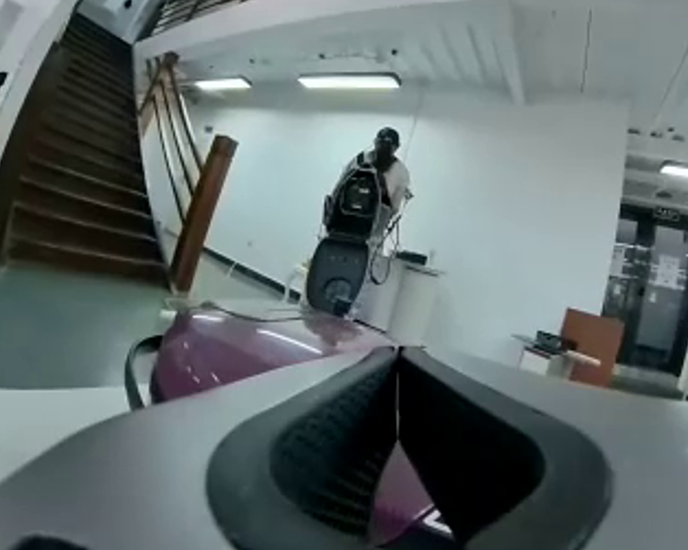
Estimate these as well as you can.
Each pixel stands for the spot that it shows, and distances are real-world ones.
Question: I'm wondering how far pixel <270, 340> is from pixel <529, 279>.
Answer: 8.6 feet

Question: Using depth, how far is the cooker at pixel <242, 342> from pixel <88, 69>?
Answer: 16.2 feet

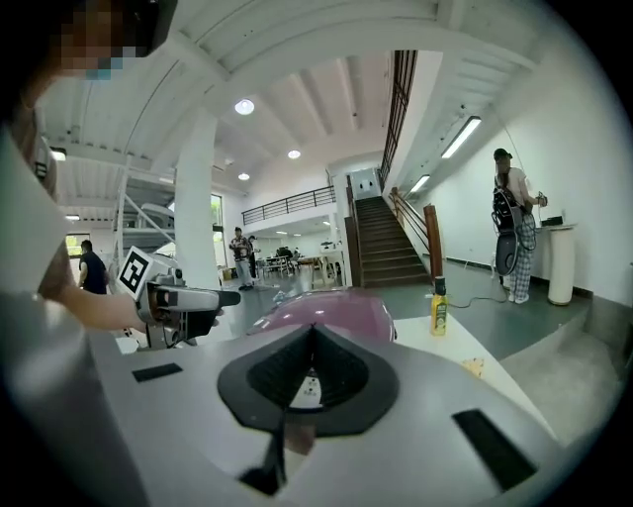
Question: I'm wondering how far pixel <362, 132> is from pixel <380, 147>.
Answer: 3.8 feet

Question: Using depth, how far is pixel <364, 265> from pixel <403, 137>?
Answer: 8.7 feet

